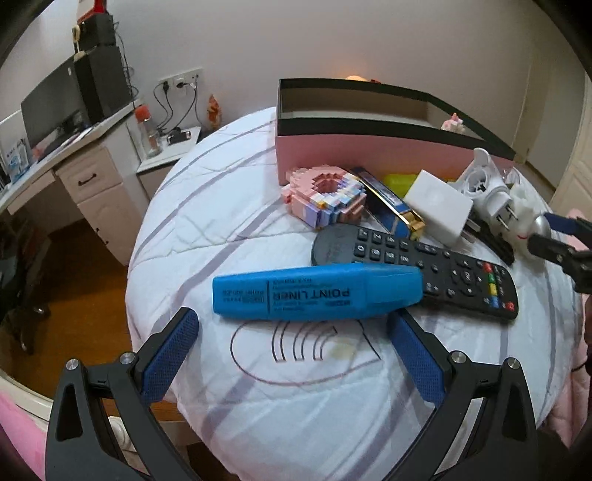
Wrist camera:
Question: depth of pixel (379, 74)
In centimeters, please. A rough figure will do.
Answer: Its depth is about 110 cm.

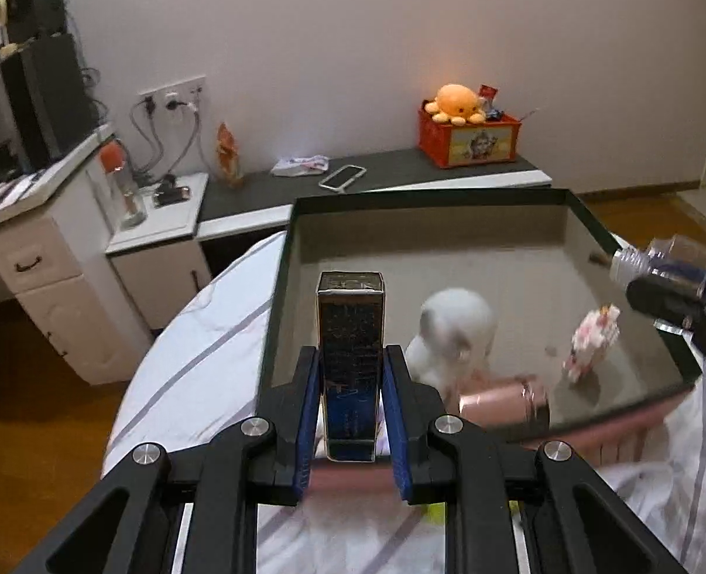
Question: depth of pixel (493, 45)
In centimeters, please. A rough figure will do.
Answer: Its depth is about 108 cm.

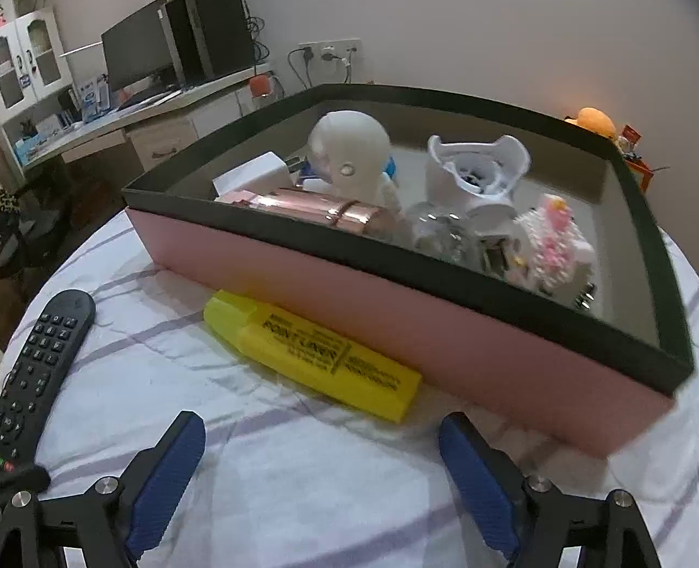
Question: depth of pixel (282, 127)
In centimeters, please. A rough figure will do.
Answer: Its depth is about 27 cm.

